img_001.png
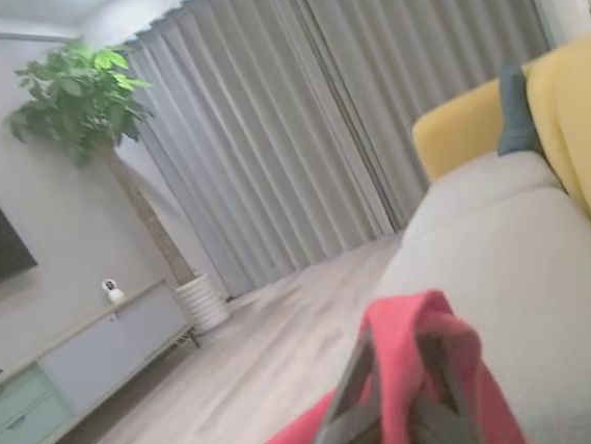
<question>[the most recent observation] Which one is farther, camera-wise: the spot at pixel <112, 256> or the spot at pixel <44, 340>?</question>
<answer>spot at pixel <112, 256></answer>
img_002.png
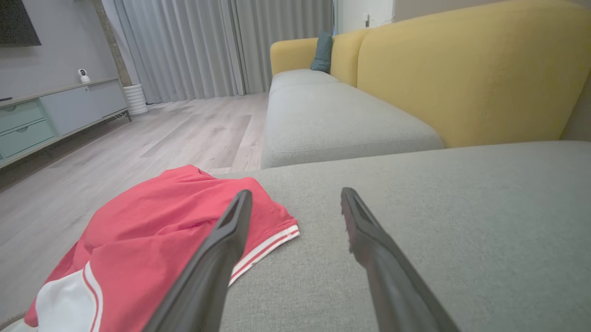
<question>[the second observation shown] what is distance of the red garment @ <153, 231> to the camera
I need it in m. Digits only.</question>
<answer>0.27</answer>
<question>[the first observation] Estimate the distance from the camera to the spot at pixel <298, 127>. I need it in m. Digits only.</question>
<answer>3.98</answer>
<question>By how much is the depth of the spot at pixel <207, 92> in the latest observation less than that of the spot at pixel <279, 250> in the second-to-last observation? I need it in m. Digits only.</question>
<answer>0.70</answer>
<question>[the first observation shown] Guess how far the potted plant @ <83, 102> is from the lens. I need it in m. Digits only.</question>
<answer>3.49</answer>
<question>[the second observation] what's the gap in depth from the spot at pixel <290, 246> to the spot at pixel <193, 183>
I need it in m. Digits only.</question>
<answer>0.06</answer>
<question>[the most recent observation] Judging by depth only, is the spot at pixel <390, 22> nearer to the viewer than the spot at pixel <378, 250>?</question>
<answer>No.</answer>
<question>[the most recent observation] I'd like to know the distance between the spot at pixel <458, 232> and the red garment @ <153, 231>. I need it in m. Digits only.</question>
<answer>0.37</answer>
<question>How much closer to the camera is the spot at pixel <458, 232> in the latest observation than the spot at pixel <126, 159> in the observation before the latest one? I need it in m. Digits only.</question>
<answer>3.97</answer>
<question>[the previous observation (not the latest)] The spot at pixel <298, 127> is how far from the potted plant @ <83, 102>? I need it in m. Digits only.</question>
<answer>1.38</answer>
